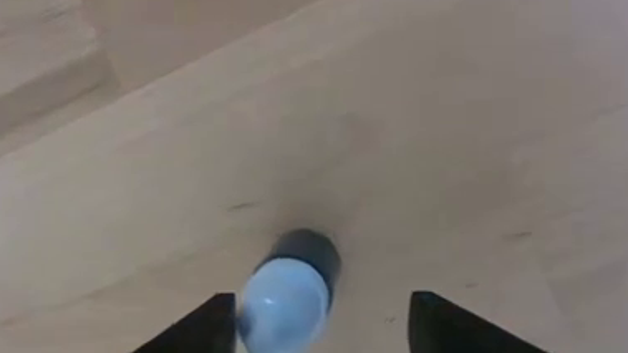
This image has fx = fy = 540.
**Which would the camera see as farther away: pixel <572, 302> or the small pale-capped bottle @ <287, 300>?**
Pixel <572, 302>

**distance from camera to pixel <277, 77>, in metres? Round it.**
0.14 m

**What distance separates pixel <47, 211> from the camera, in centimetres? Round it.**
15 cm

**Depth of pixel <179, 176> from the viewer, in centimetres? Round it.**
14 cm

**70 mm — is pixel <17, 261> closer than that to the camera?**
No

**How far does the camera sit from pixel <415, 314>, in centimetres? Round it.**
10 cm

